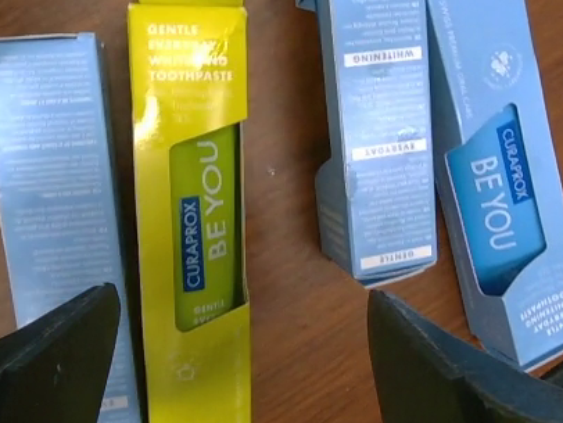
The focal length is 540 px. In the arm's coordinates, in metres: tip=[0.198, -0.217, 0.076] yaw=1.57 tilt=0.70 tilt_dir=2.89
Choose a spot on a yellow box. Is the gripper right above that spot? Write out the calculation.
Yellow box: pixel (241, 316)
Spot straight below the gripper: (222, 262)
Error right in the image ≈ 0.006 m
Error up in the image ≈ -0.017 m
Image right, in the arm's axes = (cos(yaw), sin(yaw)) = (cos(1.57), sin(1.57)) = (0.001, 1.000)
Image up, in the arm's axes = (-sin(yaw), cos(yaw)) = (-1.000, 0.001)
Move = error right × image right + error up × image up = 0.006 × (0.001, 1.000) + (-0.017) × (-1.000, 0.001) = (0.017, 0.006) m
Goal = tip + move = (0.198, -0.217) + (0.017, 0.006) = (0.215, -0.211) m
Distance to move = √(0.017² + 0.006²) = 0.018 m
Lined up (within 0.02 m)? 0.018 < 0.02, so yes
